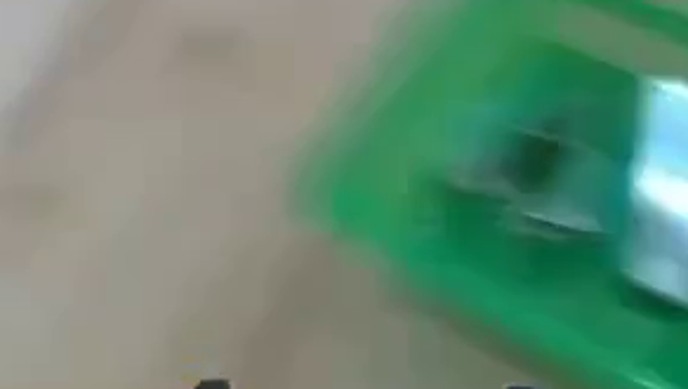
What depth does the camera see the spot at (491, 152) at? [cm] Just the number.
24.5
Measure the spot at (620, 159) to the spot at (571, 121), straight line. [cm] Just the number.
1.9
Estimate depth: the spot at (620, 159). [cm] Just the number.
24.3
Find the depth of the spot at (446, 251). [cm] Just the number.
23.6
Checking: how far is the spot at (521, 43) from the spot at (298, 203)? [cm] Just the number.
9.0
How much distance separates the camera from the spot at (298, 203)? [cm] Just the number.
26.5
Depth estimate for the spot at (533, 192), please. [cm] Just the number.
24.2
